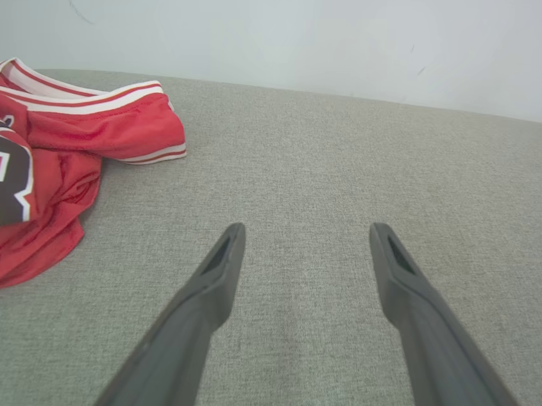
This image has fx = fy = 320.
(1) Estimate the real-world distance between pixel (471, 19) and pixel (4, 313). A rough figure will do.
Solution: approx. 676 millimetres
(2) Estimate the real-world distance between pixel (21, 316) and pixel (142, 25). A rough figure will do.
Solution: approx. 464 millimetres
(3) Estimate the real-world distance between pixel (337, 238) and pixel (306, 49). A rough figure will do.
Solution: approx. 410 millimetres
